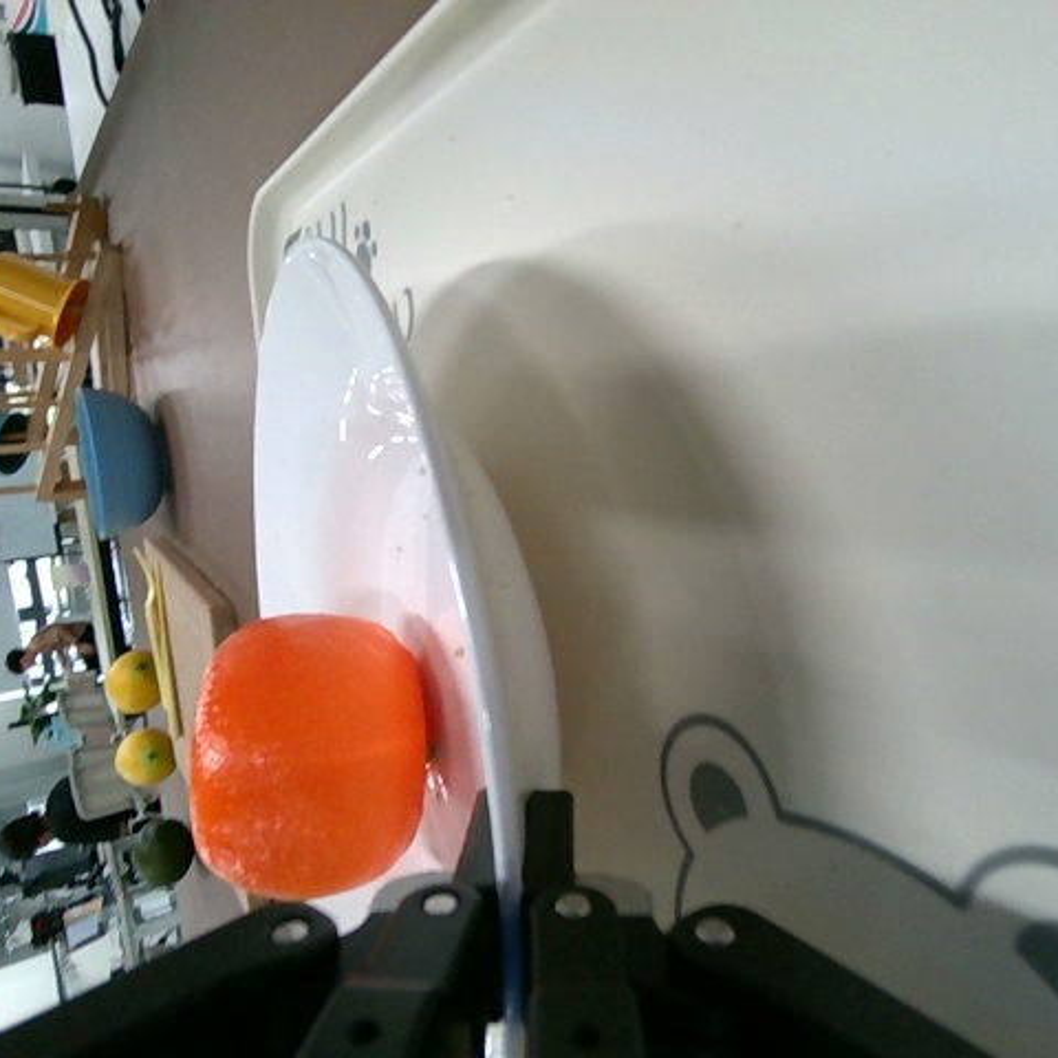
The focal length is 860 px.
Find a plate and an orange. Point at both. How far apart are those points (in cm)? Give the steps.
Plate: pixel (378, 519), depth: about 25.7 cm
Orange: pixel (309, 710), depth: about 20.6 cm
Offset across the image: about 4.7 cm
Depth offset = 25.7 - 20.6 = 5.1 cm
Straight-line distance = sqrt(offset across the image^2 + depth offset^2) = sqrt(4.7^2 + 5.1^2) = 6.9 cm
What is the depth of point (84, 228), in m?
0.85
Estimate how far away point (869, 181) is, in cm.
11.8
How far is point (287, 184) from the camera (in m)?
0.33
